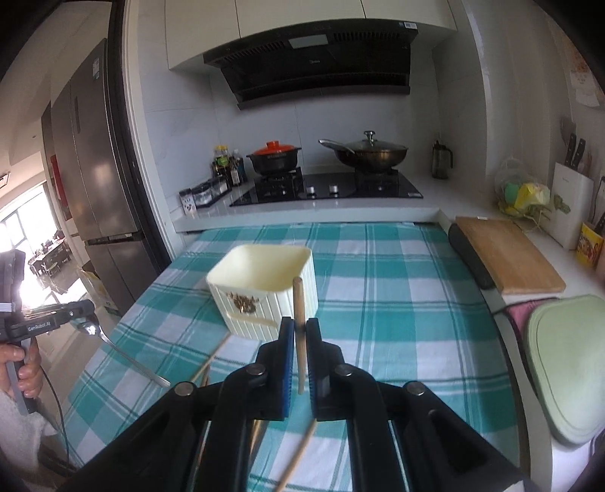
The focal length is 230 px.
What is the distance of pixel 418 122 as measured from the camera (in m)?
0.943

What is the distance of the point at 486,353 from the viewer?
27.8 cm

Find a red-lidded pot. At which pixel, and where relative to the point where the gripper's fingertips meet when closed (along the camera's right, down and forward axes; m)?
(274, 157), offset (-0.100, -0.474, 0.780)

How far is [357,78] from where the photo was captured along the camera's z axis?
32.28 inches

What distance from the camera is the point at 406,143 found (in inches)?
40.23

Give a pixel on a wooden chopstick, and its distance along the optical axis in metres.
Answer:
(300, 333), 0.123 metres

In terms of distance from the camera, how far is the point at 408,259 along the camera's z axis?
53.7 centimetres

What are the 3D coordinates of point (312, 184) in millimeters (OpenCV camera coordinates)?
(63, -345, 1007)

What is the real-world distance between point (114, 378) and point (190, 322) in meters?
0.230

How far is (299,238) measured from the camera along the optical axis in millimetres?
709

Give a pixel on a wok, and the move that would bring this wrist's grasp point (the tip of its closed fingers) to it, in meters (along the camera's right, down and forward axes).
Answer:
[369,153], offset (0.263, -0.436, 0.641)

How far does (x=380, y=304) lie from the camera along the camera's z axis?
1.422 ft

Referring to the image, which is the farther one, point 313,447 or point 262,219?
point 262,219

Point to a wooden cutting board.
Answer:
[507, 257]

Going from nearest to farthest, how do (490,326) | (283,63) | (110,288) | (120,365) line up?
(490,326), (120,365), (283,63), (110,288)

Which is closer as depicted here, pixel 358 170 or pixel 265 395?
pixel 265 395

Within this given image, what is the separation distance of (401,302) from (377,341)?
109mm

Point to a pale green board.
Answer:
(571, 375)

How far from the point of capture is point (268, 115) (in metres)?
1.103

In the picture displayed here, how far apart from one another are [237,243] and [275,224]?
0.150 meters

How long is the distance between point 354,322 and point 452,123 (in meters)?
1.045

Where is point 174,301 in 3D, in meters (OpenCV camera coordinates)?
(-0.315, 0.101, 0.527)

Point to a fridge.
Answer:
(95, 163)
